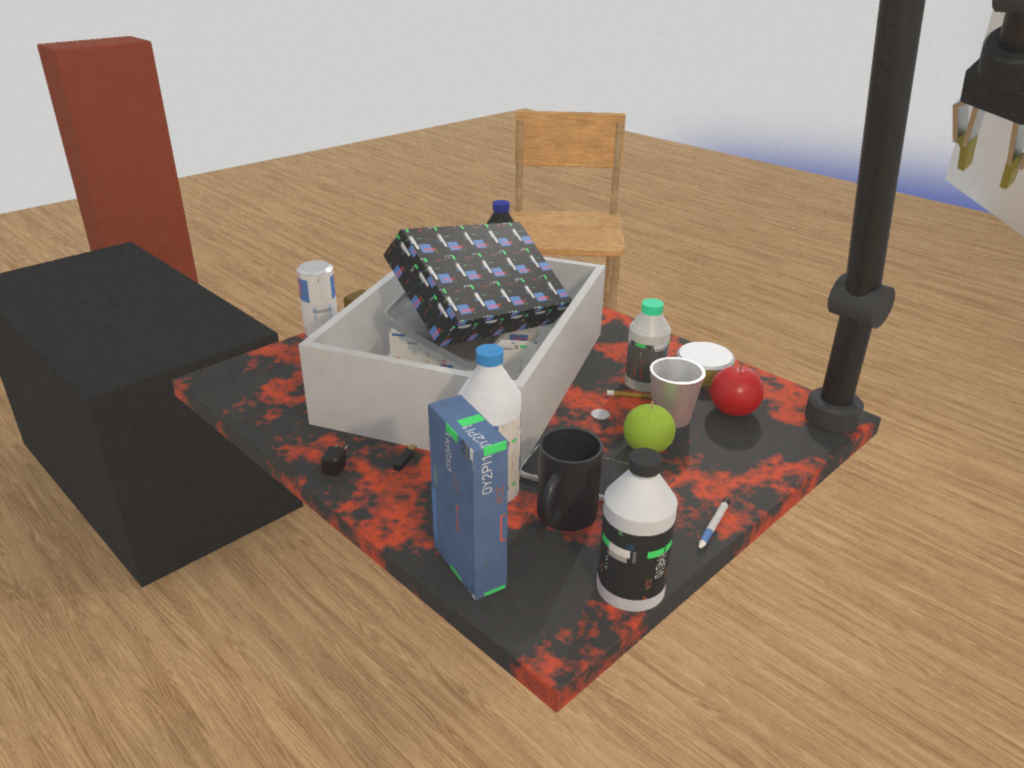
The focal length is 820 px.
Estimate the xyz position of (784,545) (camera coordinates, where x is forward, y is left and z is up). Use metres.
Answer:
(2.274, -0.757, -0.449)

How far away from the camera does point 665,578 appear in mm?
814

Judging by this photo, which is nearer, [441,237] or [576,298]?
[441,237]

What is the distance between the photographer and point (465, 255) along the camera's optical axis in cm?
110.6

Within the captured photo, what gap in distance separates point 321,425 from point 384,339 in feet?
0.67

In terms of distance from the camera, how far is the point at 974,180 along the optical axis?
16.455 feet

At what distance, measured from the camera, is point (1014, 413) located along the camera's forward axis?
9.473ft

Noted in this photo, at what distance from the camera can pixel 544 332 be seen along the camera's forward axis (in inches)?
52.55

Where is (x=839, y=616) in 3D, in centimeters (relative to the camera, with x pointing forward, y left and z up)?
(204.8, -81.9, -58.2)

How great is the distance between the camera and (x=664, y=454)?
1047mm

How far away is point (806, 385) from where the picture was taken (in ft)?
9.97

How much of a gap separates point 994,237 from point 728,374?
13.612 ft

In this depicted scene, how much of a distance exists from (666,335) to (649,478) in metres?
0.42

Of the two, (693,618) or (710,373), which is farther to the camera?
(693,618)

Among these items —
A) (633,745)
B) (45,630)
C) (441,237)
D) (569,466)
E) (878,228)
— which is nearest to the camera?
(569,466)

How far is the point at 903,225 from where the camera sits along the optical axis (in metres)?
4.60

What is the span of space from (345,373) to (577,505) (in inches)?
13.61
